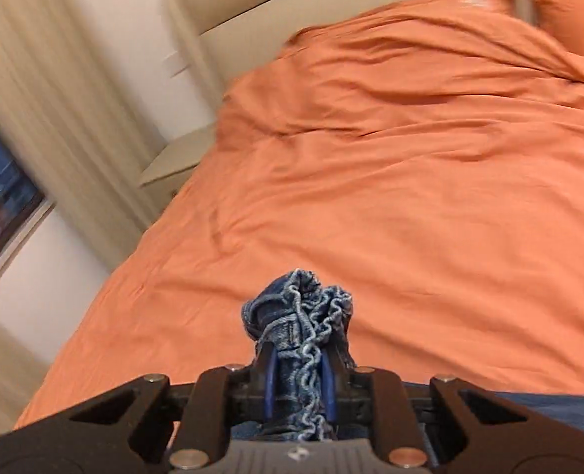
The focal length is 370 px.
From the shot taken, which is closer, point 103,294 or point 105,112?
point 103,294

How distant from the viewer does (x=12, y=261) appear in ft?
3.637

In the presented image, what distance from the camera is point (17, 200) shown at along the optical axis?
50.04 inches

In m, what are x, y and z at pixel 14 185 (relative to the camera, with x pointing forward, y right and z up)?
(1.262, -1.193, 0.245)

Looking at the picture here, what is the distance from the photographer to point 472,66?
657 mm

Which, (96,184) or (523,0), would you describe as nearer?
(523,0)

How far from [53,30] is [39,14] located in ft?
0.352

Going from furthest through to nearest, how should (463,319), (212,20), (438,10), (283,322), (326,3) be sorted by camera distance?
(212,20), (326,3), (438,10), (463,319), (283,322)

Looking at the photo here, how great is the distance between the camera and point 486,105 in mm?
622

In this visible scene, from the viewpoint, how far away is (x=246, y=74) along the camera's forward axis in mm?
1102

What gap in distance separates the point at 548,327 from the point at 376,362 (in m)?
0.193

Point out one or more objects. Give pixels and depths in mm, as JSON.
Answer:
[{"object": "curtain", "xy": [36, 92], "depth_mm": 1075}, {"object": "orange bedspread", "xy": [454, 177], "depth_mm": 539}, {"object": "jeans", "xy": [299, 321], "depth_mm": 125}]

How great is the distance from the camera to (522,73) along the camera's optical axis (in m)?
0.607

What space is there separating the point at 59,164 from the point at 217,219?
868 millimetres

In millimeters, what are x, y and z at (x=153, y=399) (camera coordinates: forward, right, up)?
(75, -32, -37)

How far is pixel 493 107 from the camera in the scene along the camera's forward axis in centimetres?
61.0

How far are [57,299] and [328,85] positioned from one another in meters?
1.259

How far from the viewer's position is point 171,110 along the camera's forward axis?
5.253 ft
